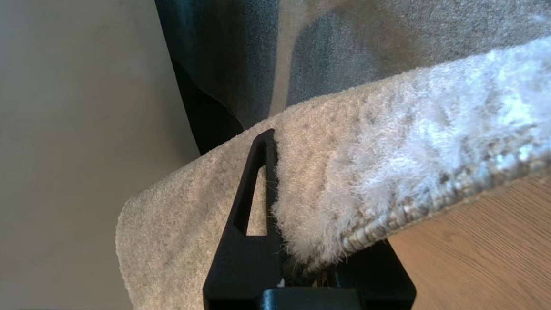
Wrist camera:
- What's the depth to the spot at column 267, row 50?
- 35.3 cm
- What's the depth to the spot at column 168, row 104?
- 27.4 cm
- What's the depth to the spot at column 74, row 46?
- 18.7 cm
